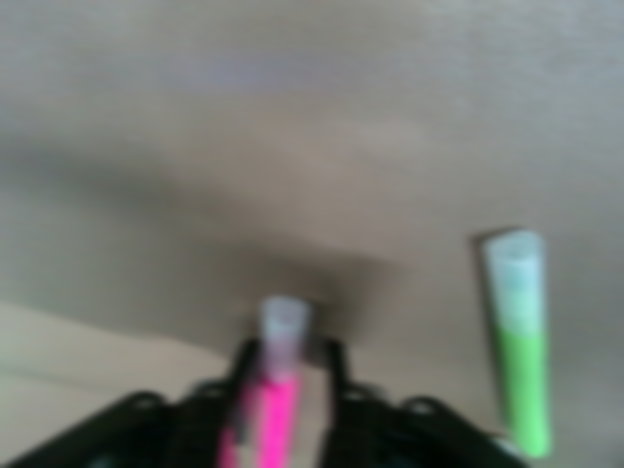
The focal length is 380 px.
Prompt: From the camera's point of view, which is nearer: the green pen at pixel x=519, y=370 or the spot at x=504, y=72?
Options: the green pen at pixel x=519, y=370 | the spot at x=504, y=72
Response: the spot at x=504, y=72

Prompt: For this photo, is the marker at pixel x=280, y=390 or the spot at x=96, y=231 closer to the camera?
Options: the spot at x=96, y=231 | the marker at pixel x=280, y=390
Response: the spot at x=96, y=231

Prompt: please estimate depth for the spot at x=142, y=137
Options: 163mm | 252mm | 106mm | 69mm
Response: 106mm

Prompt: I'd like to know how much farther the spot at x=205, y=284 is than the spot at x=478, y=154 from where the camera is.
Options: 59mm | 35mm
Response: 35mm

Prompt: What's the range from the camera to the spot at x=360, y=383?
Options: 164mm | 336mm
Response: 164mm

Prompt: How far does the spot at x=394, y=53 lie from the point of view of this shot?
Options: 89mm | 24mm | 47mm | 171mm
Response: 89mm

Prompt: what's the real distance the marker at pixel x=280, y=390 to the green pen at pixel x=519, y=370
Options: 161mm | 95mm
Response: 95mm

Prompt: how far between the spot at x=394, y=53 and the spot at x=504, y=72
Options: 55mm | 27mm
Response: 27mm

